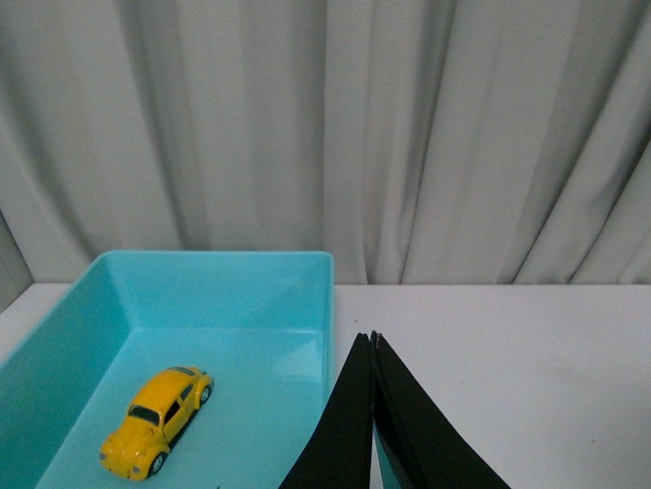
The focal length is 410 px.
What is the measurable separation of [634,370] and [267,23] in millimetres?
510

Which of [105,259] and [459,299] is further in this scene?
[459,299]

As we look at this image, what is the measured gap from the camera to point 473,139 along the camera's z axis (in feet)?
1.376

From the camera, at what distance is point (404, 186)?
46.6 cm

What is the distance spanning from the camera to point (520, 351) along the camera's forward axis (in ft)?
1.471

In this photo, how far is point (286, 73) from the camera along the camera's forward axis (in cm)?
39.6

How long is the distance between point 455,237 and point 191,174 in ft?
1.055

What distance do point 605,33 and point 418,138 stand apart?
0.637 ft

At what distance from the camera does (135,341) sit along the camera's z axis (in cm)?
45.0

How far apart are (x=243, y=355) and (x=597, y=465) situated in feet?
1.110

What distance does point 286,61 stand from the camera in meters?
0.389

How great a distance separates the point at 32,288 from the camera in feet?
1.744

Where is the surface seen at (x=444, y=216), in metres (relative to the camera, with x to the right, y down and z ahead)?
(0.141, -0.040, 0.480)

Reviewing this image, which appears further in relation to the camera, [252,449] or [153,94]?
[153,94]

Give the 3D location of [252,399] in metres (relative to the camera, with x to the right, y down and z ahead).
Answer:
(-0.069, 0.142, 0.387)

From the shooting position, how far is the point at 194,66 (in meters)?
0.385

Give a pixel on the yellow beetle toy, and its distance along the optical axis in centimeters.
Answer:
(158,422), 32.3 centimeters

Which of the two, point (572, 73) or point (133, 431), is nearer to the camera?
point (133, 431)

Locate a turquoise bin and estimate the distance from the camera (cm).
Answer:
(328, 307), 37.6 cm
